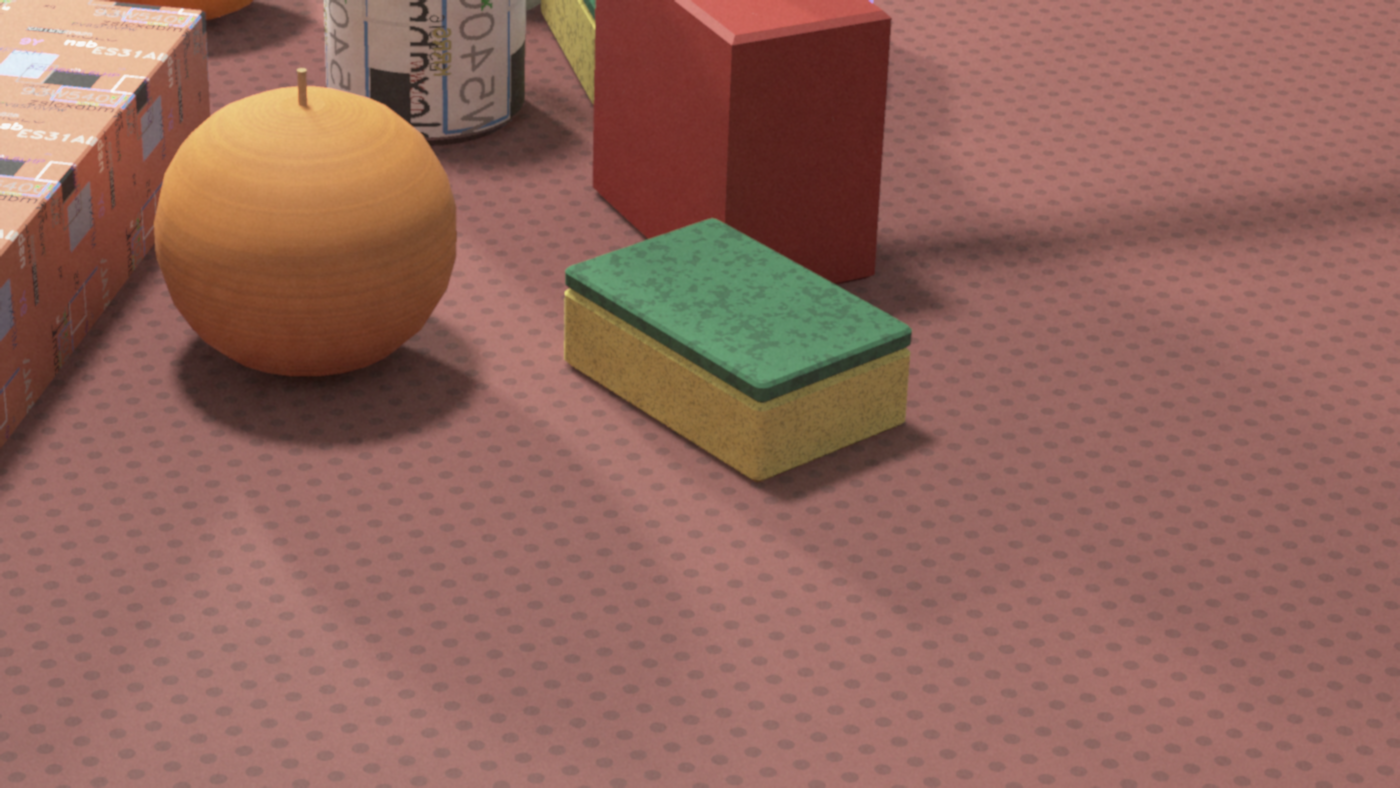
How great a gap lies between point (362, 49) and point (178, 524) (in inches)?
9.57

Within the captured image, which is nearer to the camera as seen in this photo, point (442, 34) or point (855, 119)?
point (855, 119)

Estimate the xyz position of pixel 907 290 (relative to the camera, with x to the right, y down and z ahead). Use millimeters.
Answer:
(63, -31, 931)

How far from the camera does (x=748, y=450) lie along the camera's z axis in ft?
2.704

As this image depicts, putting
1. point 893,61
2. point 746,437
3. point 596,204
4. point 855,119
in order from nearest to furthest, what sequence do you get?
1. point 746,437
2. point 855,119
3. point 596,204
4. point 893,61

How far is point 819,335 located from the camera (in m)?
0.837

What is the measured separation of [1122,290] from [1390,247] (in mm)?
95

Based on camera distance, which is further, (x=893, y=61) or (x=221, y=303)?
(x=893, y=61)

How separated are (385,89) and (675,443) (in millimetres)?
211

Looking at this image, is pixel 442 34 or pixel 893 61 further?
pixel 893 61

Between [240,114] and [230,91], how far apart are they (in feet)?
0.666

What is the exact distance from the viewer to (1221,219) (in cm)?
98.1

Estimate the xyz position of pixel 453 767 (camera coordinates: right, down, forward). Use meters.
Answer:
(-0.057, 0.086, 0.713)

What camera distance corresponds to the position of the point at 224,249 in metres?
0.828

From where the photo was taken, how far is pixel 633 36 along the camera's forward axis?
931mm

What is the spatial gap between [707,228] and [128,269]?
17.5 cm

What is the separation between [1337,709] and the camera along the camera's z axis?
745 mm

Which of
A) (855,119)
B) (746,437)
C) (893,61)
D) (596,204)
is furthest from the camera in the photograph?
(893,61)

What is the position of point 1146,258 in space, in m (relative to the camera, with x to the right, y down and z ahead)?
(0.138, -0.042, 0.955)

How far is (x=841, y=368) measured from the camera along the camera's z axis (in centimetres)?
83.0

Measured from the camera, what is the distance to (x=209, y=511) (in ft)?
2.649

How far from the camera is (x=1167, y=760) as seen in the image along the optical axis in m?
0.724

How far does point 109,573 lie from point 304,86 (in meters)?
0.150
